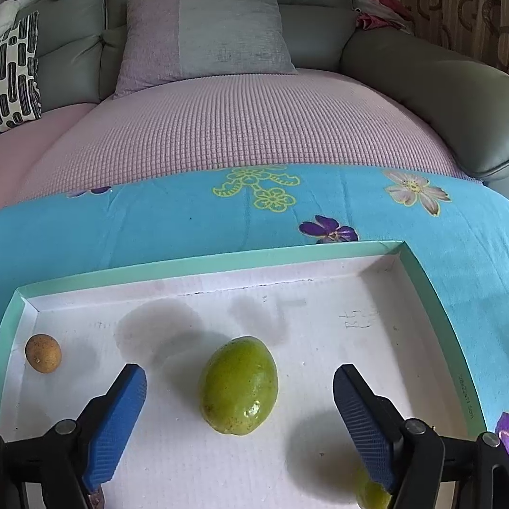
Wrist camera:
The physical width of the green mango comes out to 3.8 cm.
In the comparison between the green mango and the brown kiwi, the closer to the camera is the green mango.
The 3D distance between the brown kiwi located at column 43, row 353 and the green mango located at column 239, row 385 comes to 13.1 cm.
